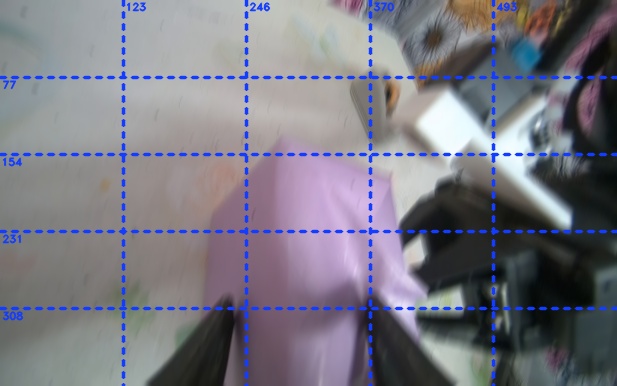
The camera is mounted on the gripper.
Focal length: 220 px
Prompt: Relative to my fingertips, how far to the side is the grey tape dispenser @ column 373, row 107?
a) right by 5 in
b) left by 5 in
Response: a) right by 5 in

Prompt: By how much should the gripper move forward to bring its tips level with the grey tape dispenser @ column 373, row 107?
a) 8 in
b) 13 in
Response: b) 13 in

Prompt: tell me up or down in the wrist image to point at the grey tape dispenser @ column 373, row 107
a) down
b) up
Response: b) up

